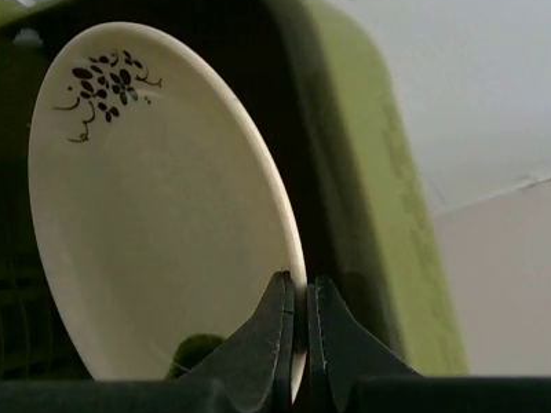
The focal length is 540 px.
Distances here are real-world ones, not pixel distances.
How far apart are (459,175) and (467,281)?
0.422 ft

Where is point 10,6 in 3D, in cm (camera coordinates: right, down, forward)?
(-11.4, -8.7, 24.0)

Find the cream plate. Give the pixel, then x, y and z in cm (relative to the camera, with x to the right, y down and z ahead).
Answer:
(157, 215), at (-3.8, 0.3, 18.0)

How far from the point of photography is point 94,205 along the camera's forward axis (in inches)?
7.79

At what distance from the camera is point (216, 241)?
167 mm

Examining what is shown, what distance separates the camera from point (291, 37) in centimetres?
18.5

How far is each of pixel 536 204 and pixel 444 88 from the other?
0.659 ft

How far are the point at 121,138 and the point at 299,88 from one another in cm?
6.1

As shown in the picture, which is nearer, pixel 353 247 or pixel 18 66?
pixel 353 247

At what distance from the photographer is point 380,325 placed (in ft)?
0.549

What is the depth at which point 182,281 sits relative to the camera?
0.181 m

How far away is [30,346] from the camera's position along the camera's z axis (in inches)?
14.53

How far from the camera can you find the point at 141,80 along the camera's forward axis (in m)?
0.163

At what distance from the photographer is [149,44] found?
0.152m

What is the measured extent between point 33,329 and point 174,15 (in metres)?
0.253

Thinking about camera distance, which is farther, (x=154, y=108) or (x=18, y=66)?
(x=18, y=66)

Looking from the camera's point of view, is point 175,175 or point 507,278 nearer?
point 175,175

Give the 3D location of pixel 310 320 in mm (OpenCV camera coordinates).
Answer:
(7, 23, 110)
